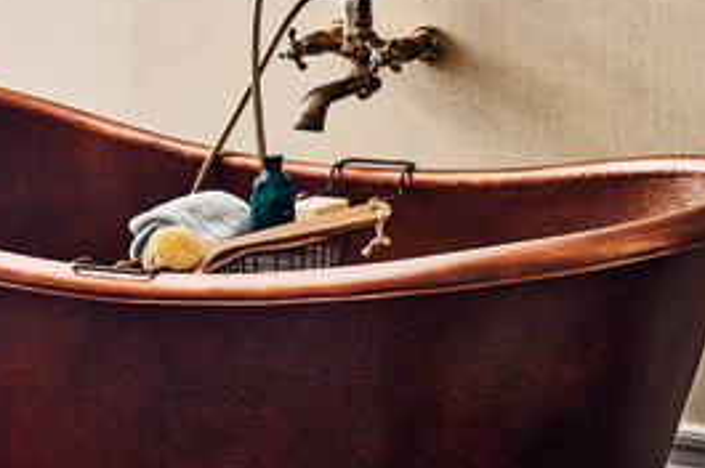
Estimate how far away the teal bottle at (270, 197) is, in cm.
339.1
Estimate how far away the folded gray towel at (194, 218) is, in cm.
346.9
